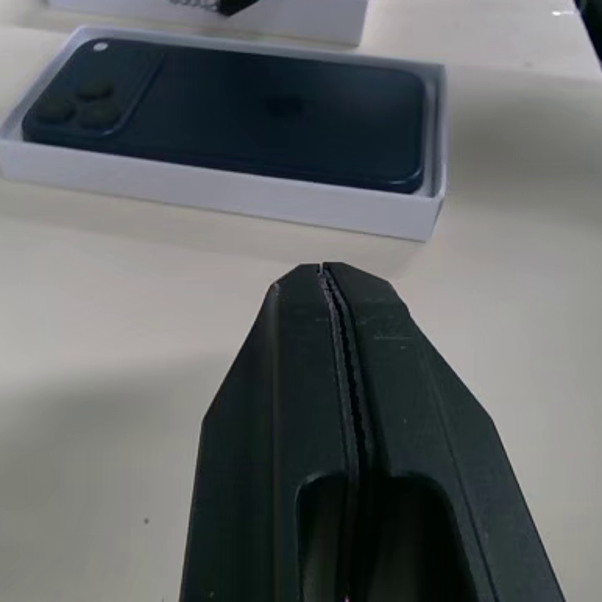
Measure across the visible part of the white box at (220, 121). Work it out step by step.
Real span: about 16.2 cm
Endpoints: (26, 93), (445, 155)
Apparent span = sqrt((445 - 26)^2 + (155 - 93)^2) = 424 px
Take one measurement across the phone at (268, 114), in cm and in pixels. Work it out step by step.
Real span: about 14.6 cm
Endpoints: (47, 86), (426, 134)
Apparent span = sqrt((426 - 47)^2 + (134 - 86)^2) = 382 px
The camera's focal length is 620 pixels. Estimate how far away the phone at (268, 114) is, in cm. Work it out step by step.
Distance = focal length * real span / apparent span = 620 * 14.6 / 382 = 23.7 cm
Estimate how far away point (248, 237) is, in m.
0.21
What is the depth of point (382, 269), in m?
0.20
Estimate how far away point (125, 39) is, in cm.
26.5
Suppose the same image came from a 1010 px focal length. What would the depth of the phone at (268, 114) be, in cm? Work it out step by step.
Distance = focal length * real span / apparent span = 1010 * 14.6 / 382 = 38.6 cm
